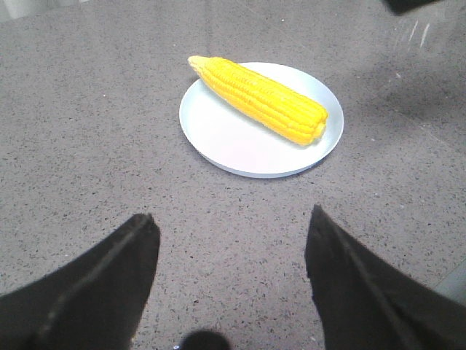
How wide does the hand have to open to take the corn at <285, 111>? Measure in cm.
In reality, the corn at <285, 111> is 4.5 cm wide.
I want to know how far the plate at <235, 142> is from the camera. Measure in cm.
In camera coordinates, the plate at <235, 142> has a depth of 38.8 cm.
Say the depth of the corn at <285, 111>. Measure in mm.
The corn at <285, 111> appears at a camera distance of 364 mm.
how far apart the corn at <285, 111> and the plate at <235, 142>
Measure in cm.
Straight-line distance, the corn at <285, 111> to the plate at <235, 142>: 6.4 cm.
